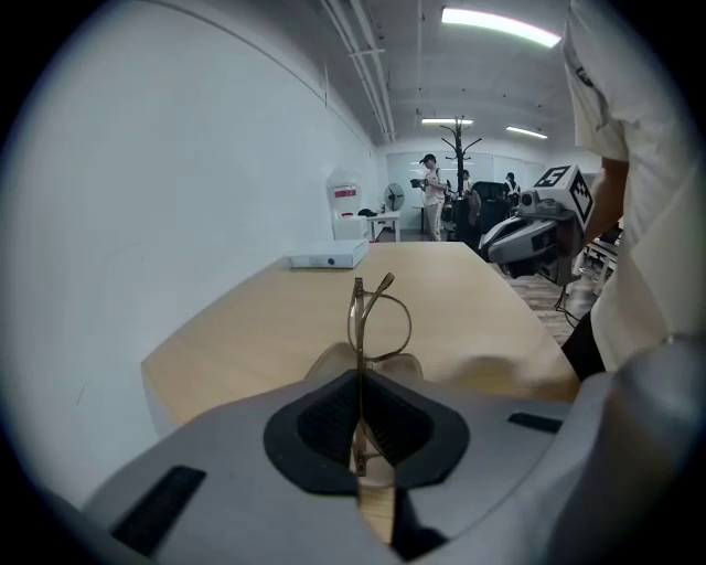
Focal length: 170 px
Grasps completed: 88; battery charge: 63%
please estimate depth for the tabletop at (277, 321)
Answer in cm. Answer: 39.3 centimeters
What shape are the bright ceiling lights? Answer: They are long, narrow rectangles.
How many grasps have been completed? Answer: 88 grasps have been completed.
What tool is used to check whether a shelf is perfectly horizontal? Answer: A spirit level
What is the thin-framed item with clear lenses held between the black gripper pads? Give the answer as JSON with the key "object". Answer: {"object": "glasses"}
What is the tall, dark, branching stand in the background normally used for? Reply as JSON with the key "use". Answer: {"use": "hanging coats and hats"}
